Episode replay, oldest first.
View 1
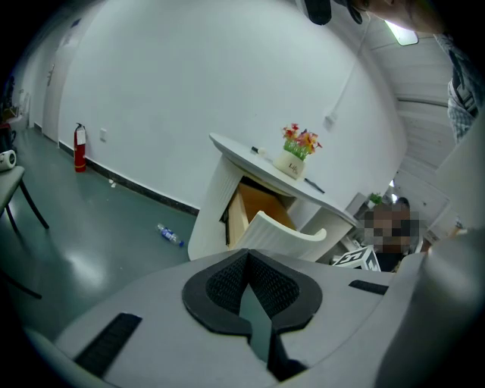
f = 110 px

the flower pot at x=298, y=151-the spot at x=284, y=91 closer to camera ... the flower pot at x=298, y=151
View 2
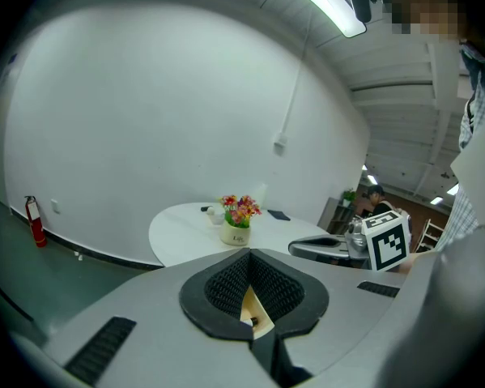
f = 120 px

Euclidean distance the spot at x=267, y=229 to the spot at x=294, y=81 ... 121.1 cm
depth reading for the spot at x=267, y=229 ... 70.4 cm
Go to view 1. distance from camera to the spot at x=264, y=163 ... 39.0 cm
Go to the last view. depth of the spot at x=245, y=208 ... 42.0 cm
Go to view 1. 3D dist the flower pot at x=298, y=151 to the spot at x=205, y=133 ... 62.4 cm
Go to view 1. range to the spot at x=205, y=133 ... 71.3 cm
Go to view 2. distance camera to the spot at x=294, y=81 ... 76.7 cm
